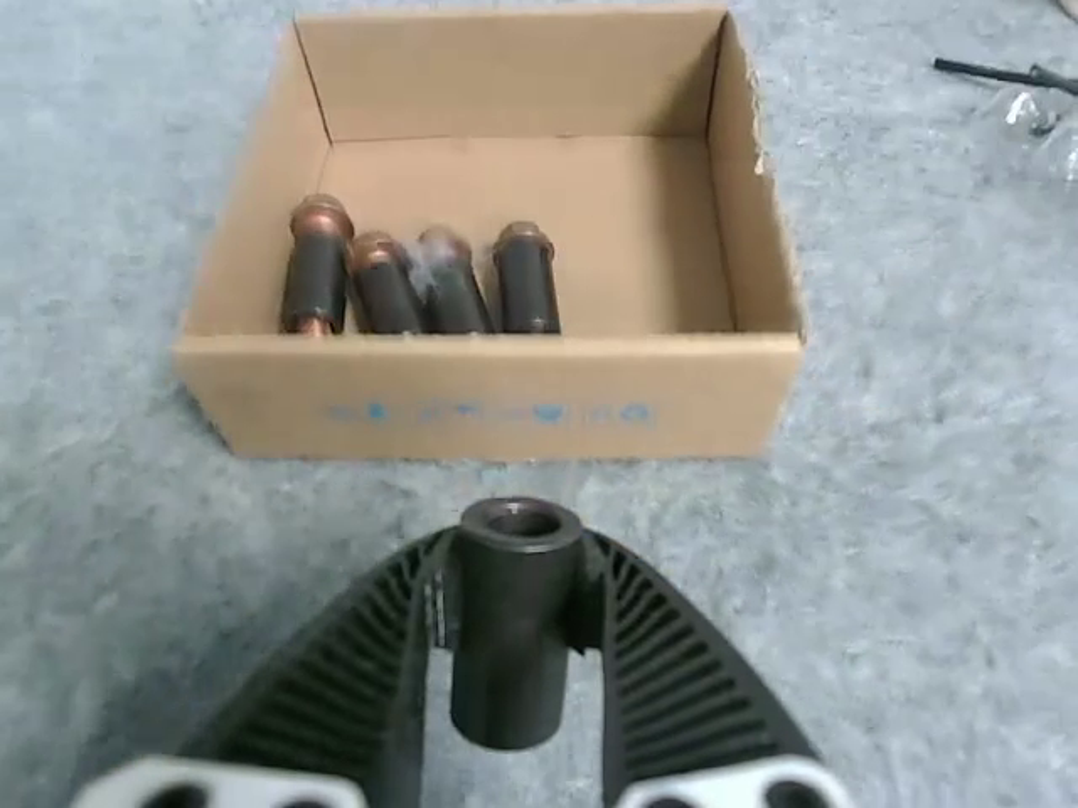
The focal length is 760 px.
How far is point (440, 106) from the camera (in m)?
0.286
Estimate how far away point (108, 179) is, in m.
0.294
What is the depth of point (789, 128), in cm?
30.0
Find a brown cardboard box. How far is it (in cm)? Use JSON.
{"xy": [600, 125], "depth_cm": 29.4}
